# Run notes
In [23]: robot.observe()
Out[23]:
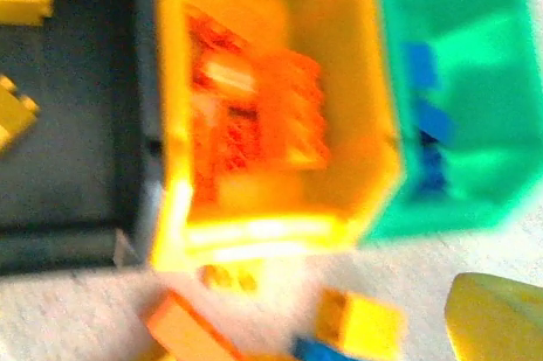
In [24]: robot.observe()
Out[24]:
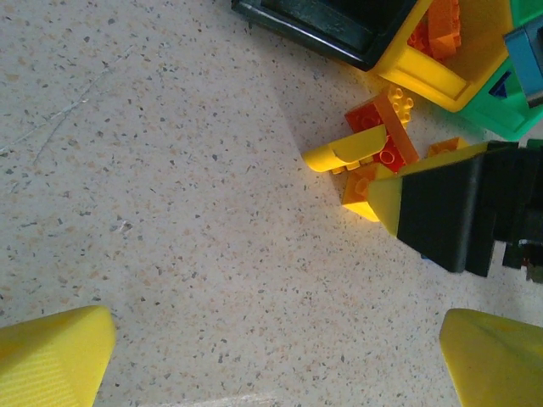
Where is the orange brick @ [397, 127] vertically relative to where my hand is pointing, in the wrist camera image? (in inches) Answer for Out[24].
up 0.3 inches
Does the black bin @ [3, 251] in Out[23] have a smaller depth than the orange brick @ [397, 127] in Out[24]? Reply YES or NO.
YES
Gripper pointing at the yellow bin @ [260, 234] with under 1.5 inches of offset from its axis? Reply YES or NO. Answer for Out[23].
NO
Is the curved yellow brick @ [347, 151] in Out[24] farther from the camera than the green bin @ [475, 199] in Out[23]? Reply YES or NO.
NO
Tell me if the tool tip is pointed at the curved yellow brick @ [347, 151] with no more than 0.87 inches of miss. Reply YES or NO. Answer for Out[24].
NO
